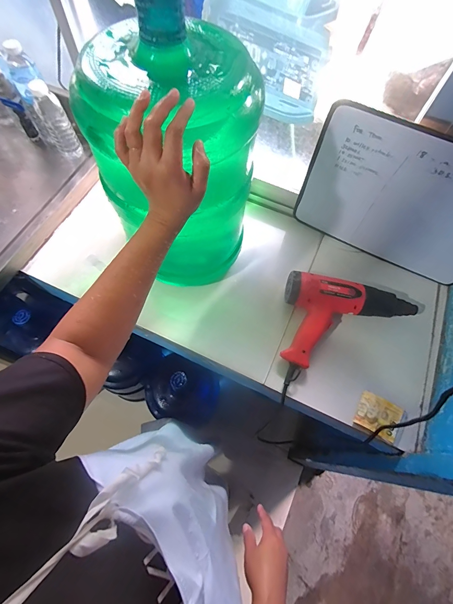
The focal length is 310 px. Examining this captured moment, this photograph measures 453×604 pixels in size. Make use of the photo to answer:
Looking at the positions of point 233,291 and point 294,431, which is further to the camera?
point 294,431

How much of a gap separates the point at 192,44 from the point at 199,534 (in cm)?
53.1

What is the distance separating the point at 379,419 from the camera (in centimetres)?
55.5

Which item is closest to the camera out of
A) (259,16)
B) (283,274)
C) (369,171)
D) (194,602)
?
(194,602)

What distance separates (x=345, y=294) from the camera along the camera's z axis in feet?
1.96

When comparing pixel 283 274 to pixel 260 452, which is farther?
pixel 260 452

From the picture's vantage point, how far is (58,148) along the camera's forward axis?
2.357 feet

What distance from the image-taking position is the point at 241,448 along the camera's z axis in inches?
48.26

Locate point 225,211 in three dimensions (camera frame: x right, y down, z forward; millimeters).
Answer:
(-1, -149, 503)

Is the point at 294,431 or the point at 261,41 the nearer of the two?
the point at 261,41

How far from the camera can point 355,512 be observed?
4.015 feet

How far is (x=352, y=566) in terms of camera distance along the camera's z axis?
1163 millimetres

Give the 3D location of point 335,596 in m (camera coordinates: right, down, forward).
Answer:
(0.400, 1.083, 1.126)

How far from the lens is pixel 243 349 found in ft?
2.04

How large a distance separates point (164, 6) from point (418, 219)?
0.54 m

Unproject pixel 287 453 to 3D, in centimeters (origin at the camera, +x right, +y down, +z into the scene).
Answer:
(24.8, 61.8, 124.9)

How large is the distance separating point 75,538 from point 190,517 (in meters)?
0.12

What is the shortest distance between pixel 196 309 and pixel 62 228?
0.37m

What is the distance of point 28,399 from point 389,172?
0.63 m

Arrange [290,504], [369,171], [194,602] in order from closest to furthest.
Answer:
[194,602] → [369,171] → [290,504]

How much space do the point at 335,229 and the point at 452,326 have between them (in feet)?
1.03

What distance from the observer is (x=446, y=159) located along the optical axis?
495 millimetres

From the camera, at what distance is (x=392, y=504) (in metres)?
1.26
